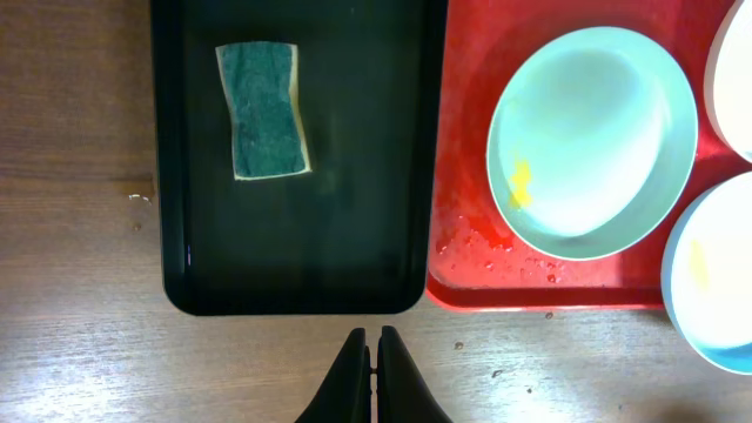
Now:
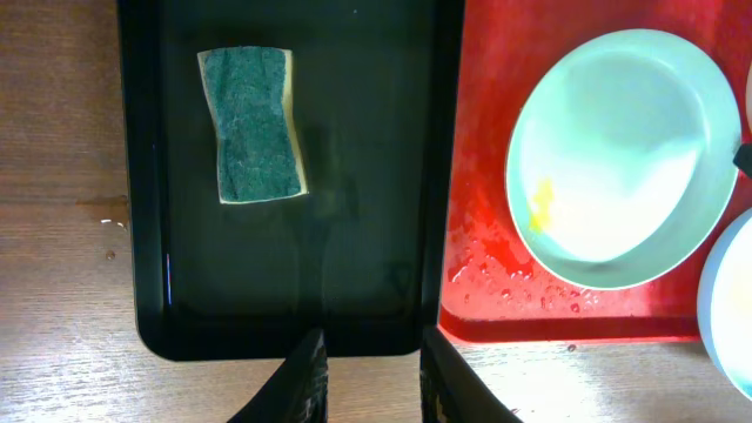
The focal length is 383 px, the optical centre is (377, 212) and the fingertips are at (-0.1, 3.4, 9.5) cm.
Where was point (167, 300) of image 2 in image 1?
[187, 262]
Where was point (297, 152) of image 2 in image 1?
[302, 134]
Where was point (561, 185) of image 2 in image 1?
[537, 166]
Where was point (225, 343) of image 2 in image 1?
[237, 303]
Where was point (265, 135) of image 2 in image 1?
[274, 119]
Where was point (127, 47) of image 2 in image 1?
[157, 41]
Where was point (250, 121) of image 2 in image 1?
[262, 107]
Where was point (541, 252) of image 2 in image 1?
[519, 226]
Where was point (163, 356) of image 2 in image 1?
[186, 312]
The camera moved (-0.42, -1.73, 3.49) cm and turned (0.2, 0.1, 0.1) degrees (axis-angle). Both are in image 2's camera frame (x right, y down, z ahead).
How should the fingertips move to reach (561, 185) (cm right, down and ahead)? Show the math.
In image 1: (537, 166)
Lens distortion: small
Without the rotation = (537, 166) rotated by (-0.2, -0.1, -0.1) degrees = (536, 167)
Parallax in x = 536 − 561 = -25 px
Pixels from centre = 536 − 377 = 159 px
Depth = (focal length × move right − pixels from centre × move ahead) ÷ parallax = (383 × (-0.42) − 159 × 3.49) ÷ (-25) = (-160.86 − 554.91) ÷ (-25) = -715.77 ÷ (-25) = 28.6 cm
Right of the camera ≈ 13.9 cm
Down from the camera ≈ -2.1 cm
From the fingertips = (right, down, depth) − fingertips = (13.9, -2.1, 28.6) − (-0.1, 3.4, 9.5) = (14.0, -5.5, 19.1) cm
Between the fingers? no
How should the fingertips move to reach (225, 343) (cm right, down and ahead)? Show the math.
In image 1: (237, 303)
Lens distortion: small
Without the rotation = (237, 303) rotated by (-0.2, -0.1, -0.1) degrees = (236, 305)
Parallax in y = 305 − 343 = -38 px
Pixels from centre = 305 − 212 = 93 px
Depth = (focal length × move down − pixels from centre × move ahead) ÷ parallax = (383 × (-1.73) − 93 × 3.49) ÷ (-38) = (-662.59 − 324.57) ÷ (-38) = -987.16 ÷ (-38) = 26.0 cm
Right of the camera = (x − centre x) × depth ÷ focal length = (225 − 377) × 26.0 ÷ 383 = -10.3 cm
Down from the camera = (y − centre y) × depth ÷ focal length = (343 − 212) × 26.0 ÷ 383 = 8.9 cm
From the fingertips = (right, down, depth) − fingertips = (-10.3, 8.9, 26.0) − (-0.1, 3.4, 9.5) = (-10.2, 5.5, 16.5) cm
Between the fingers? no
